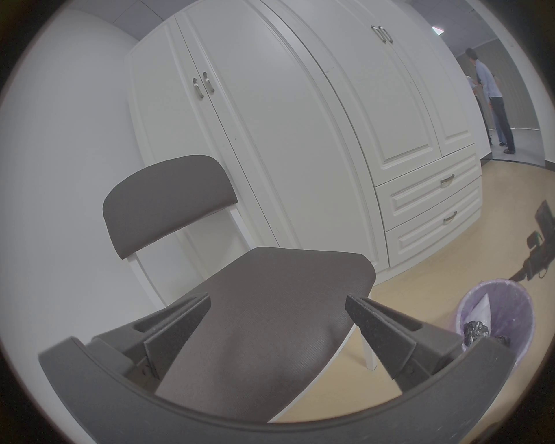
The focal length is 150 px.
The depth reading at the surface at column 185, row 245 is 58.2 cm.
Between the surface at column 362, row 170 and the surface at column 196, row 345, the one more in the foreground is the surface at column 196, row 345.
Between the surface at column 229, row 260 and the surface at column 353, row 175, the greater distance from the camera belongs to the surface at column 229, row 260.
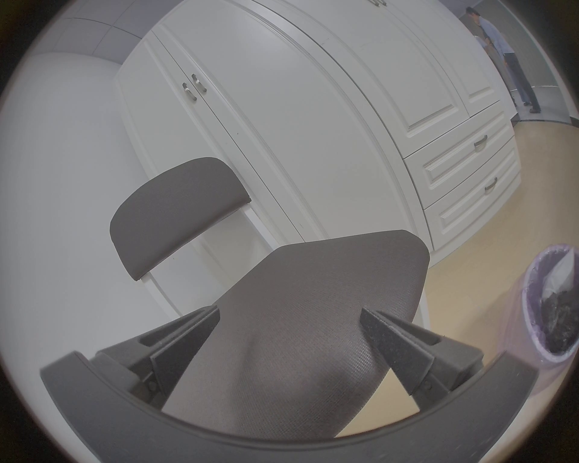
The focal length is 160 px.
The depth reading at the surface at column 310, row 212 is 47.3 cm.
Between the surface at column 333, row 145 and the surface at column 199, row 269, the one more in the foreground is the surface at column 333, row 145.
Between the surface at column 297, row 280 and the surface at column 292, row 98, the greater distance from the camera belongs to the surface at column 292, row 98.
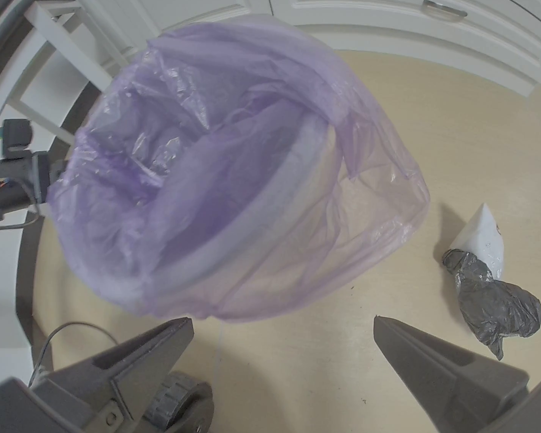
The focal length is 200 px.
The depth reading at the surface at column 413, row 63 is 36.0 cm.
